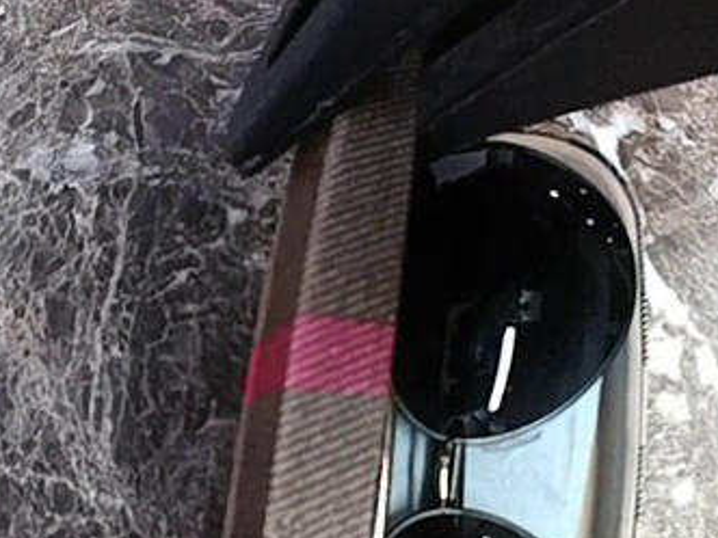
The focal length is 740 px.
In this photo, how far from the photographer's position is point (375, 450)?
0.275 feet

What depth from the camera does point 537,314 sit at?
0.142 meters

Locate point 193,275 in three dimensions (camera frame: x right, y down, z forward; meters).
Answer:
(-0.042, 0.002, 0.184)

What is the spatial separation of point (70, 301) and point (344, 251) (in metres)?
0.117

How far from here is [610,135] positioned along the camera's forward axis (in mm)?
193

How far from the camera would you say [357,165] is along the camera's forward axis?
96 mm

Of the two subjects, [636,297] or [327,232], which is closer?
[327,232]

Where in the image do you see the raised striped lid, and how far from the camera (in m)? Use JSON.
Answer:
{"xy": [318, 420], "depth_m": 0.085}

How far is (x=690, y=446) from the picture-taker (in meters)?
0.160

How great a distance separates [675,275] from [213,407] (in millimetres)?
119

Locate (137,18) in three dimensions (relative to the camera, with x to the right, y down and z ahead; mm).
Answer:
(-69, -80, 219)

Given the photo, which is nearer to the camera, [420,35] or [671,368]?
[420,35]

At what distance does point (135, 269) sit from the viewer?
0.185m

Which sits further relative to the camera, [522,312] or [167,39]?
[167,39]

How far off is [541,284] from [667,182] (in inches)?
2.72

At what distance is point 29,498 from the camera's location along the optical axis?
0.162 meters

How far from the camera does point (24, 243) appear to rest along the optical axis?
0.623 ft

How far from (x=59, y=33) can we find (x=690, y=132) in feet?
0.641
